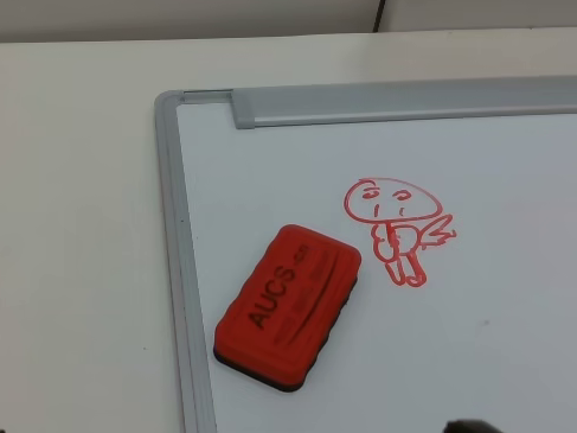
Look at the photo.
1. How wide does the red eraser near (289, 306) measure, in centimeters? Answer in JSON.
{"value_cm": 5.8}
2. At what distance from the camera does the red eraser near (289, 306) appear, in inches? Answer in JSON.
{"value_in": 16.9}
